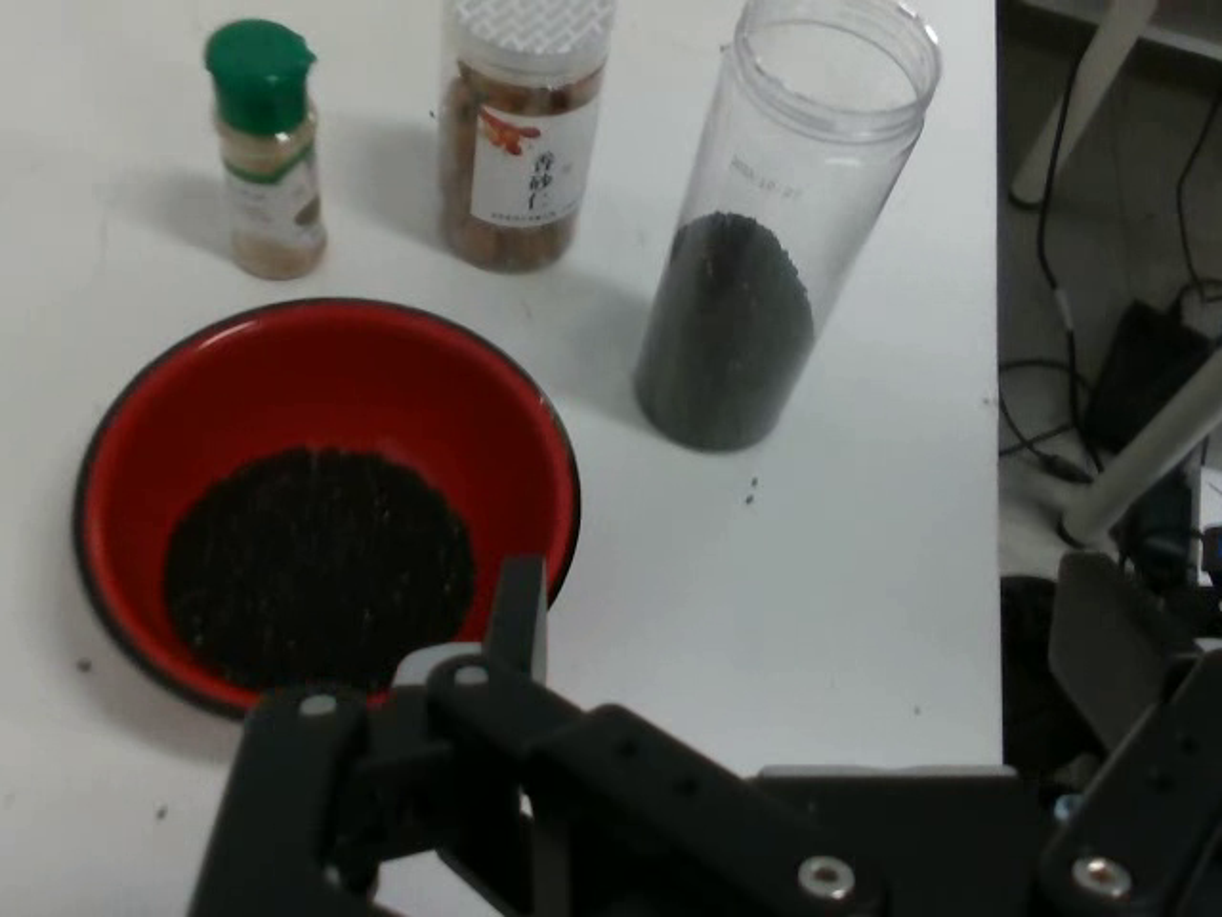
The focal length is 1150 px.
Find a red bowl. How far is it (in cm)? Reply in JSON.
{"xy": [457, 411], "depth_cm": 41.8}
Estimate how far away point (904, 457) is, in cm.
47.9
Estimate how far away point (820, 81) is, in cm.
35.7
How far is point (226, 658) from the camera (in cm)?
37.6
